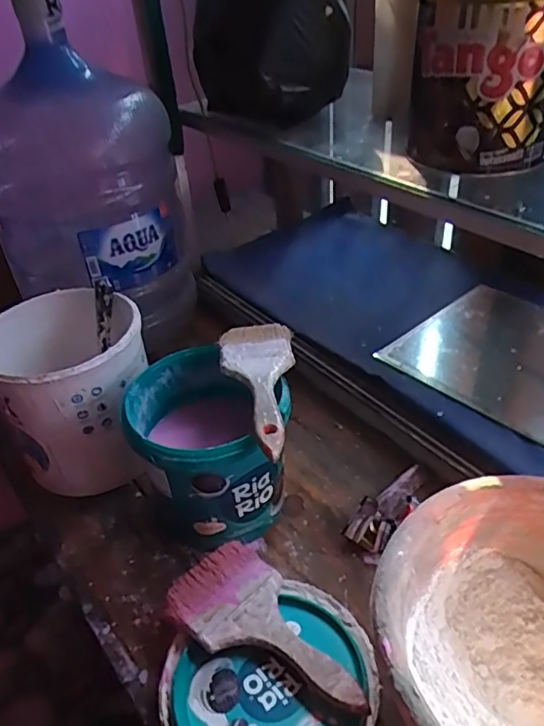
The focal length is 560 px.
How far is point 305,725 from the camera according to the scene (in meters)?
0.44

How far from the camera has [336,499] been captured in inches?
25.05

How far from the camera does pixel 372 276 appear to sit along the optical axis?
37.99 inches

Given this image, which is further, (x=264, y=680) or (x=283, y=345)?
(x=283, y=345)

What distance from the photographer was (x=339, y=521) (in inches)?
24.00

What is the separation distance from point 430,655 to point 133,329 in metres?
0.41

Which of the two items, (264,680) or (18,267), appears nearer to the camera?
(264,680)

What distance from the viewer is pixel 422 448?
65.3 centimetres

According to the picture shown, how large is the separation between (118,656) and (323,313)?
54.2cm

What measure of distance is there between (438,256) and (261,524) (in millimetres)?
678

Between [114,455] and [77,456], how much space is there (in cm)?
3.9

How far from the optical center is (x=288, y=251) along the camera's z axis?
3.319 feet

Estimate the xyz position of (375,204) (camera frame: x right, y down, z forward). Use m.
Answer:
(0.213, -0.325, 1.152)

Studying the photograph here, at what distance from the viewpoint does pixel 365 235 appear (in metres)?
1.07

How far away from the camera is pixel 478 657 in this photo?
1.500 feet

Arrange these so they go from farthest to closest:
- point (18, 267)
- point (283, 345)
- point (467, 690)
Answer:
point (18, 267)
point (283, 345)
point (467, 690)

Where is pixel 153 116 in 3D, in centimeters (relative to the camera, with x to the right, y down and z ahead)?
(-16.5, -34.1, 77.8)

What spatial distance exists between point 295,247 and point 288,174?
14.1 centimetres

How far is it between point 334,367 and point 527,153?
0.33 metres

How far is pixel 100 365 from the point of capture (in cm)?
57.3

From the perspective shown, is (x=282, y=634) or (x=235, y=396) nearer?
(x=282, y=634)

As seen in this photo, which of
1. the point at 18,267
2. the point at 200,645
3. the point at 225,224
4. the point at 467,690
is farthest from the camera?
the point at 225,224

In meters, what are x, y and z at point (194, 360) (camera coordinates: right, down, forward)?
(-0.085, -0.003, 0.614)
